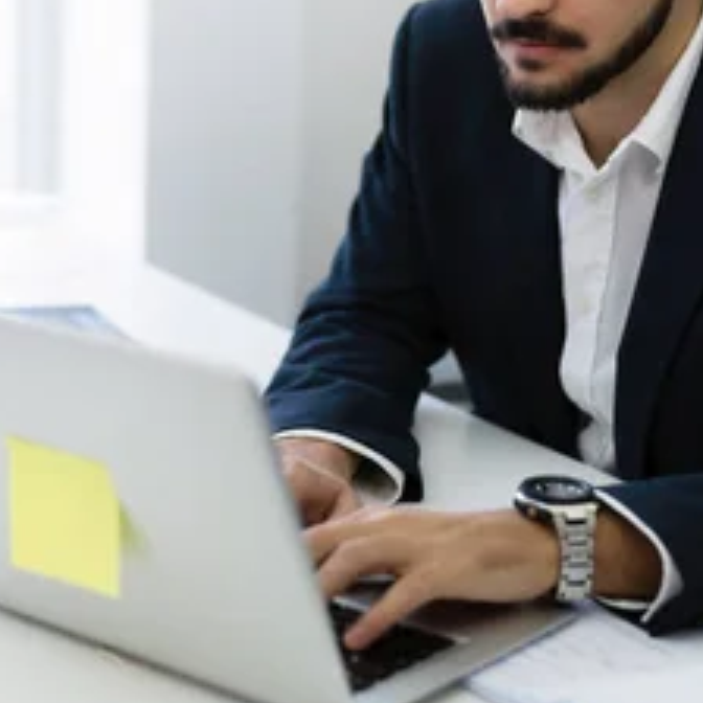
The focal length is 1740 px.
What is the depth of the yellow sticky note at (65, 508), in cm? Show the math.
Opposite edges: (9, 438), (115, 597)
Real size ≈ 11.1 cm
Size in the image = √((115 − 9)² + (597 − 438)²) = 191 px
Distance from the camera = focal length × real size / size in the image = 1740 × 11.1 / 191 = 101.1 cm
